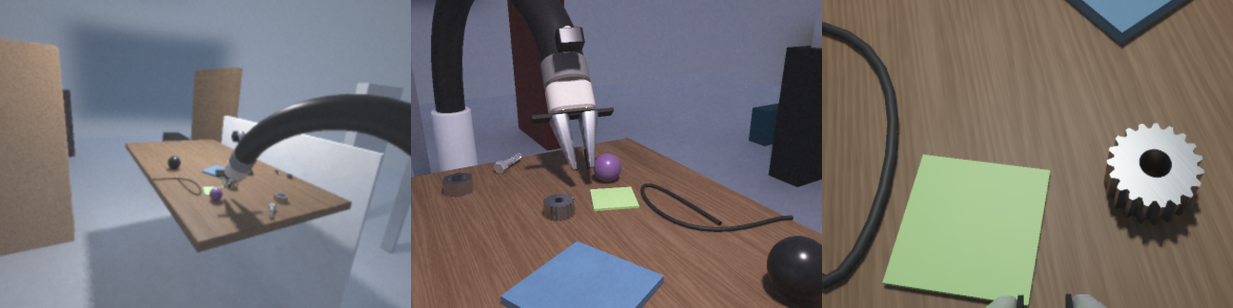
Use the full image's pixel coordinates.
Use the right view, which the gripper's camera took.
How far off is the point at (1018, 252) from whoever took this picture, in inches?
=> about 7.9 inches
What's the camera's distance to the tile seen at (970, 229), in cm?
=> about 20.6 centimeters
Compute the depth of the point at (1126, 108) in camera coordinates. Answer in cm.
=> about 23.5 centimeters
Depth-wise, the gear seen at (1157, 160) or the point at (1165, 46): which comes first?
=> the gear seen at (1157, 160)
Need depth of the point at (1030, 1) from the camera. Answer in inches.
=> about 10.8 inches
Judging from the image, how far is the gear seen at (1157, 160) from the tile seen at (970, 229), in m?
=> about 0.087 meters
